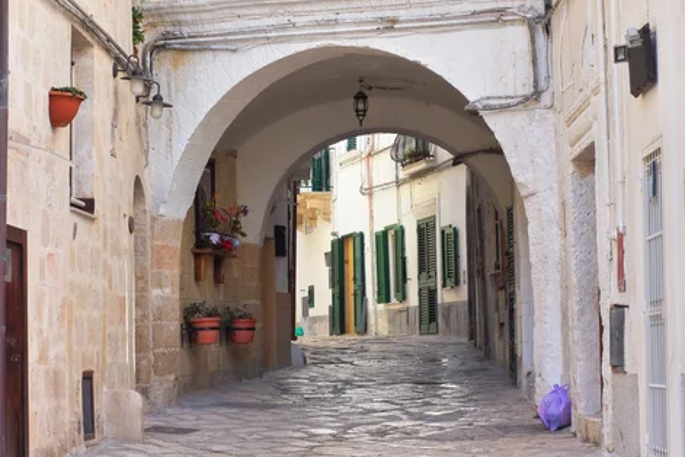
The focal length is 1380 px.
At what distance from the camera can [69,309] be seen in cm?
1004

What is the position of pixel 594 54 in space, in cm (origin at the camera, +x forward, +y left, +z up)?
(992, -182, 126)

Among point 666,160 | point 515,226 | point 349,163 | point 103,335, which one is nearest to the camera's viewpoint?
point 666,160

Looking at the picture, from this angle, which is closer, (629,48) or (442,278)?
(629,48)

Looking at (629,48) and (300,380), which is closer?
(629,48)

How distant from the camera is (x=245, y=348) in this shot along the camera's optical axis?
678 inches

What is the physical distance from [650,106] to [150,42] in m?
6.28

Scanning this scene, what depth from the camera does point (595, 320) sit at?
36.4 feet

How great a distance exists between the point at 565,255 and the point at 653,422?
3.85 meters

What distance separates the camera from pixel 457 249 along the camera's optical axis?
25630mm

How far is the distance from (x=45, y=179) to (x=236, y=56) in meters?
3.90

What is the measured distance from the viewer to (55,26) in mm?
9918

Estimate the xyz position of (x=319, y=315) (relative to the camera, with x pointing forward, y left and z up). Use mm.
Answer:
(34616, 585, -2177)

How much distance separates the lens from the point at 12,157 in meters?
8.74

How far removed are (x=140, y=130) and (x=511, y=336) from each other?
18.5ft

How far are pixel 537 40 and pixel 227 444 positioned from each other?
4.54 m

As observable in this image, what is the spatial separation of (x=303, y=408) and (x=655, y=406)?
663cm

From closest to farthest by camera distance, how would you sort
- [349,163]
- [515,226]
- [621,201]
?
[621,201] → [515,226] → [349,163]

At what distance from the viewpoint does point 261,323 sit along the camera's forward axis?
18.3m

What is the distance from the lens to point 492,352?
62.8ft

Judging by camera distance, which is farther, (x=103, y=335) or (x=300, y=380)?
(x=300, y=380)

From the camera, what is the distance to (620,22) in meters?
8.90

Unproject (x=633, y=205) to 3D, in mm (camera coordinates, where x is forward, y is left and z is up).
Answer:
(8538, -1811, 141)
